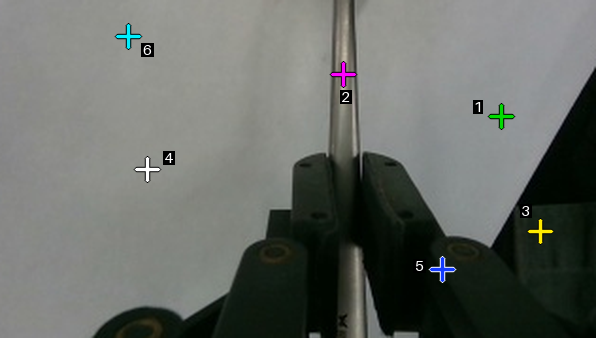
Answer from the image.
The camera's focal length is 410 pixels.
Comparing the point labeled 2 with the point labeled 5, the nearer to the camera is the point labeled 5.
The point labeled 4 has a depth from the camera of 13.0 cm.
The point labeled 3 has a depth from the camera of 21.8 cm.
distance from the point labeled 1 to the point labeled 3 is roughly 10.6 cm
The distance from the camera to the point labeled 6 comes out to 12.7 cm.
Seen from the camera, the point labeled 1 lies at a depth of 14.6 cm.
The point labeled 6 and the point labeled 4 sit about 4.1 cm from each other.
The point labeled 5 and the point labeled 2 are 4.9 cm apart.
